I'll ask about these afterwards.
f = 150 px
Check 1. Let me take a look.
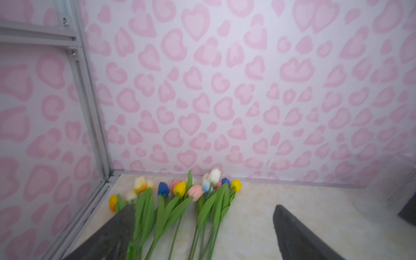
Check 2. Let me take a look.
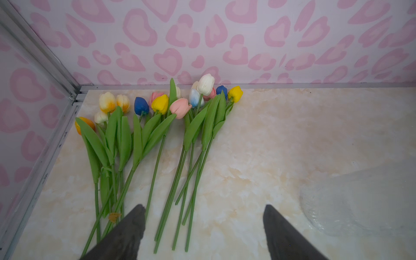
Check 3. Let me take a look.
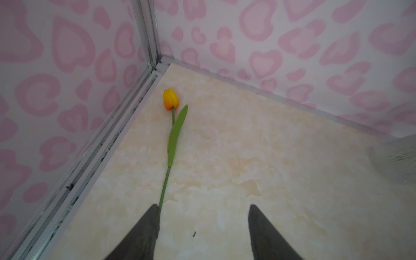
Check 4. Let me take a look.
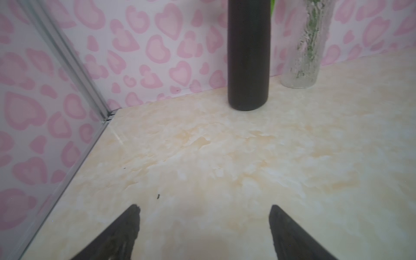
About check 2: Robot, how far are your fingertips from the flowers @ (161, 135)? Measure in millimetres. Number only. 231
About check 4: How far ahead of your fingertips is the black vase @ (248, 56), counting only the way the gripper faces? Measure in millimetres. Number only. 255
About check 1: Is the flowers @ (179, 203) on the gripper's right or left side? left
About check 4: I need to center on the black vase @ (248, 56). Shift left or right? right
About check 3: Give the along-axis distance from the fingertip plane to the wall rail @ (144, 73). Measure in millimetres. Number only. 362
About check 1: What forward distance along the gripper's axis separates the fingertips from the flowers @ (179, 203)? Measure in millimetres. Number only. 219
